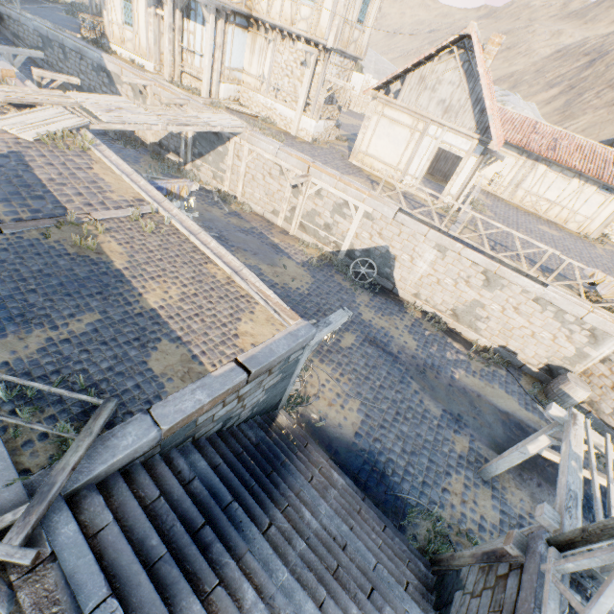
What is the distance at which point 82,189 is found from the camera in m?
6.95

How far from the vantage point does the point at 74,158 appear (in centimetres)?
786

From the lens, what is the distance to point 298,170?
44.7ft

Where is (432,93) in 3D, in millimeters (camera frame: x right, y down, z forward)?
(5273, -8990, 12930)

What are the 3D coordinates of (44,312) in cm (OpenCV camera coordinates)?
(-381, 8, 445)

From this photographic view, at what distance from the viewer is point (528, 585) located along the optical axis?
3.78 m

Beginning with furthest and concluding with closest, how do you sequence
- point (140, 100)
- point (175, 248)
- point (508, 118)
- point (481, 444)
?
point (508, 118) > point (140, 100) > point (481, 444) > point (175, 248)

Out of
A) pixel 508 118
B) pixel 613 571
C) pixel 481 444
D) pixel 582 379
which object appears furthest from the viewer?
pixel 508 118

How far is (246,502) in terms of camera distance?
4535mm

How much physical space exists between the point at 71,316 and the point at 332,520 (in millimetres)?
5496

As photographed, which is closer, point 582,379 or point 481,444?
point 481,444

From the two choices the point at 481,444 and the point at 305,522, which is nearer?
the point at 305,522

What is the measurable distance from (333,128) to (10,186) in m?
16.0

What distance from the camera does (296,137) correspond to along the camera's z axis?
53.8 ft

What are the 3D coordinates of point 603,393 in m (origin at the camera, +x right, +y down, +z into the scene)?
(10.71, 3.13, 11.08)

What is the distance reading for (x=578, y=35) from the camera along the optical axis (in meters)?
77.1

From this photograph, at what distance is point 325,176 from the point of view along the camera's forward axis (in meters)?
13.1

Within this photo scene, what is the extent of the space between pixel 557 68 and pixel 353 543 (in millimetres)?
86395

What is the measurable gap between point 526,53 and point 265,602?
4330 inches

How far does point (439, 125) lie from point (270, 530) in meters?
15.6

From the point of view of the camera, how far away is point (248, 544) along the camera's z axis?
13.2 ft

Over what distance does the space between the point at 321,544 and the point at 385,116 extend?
52.7ft
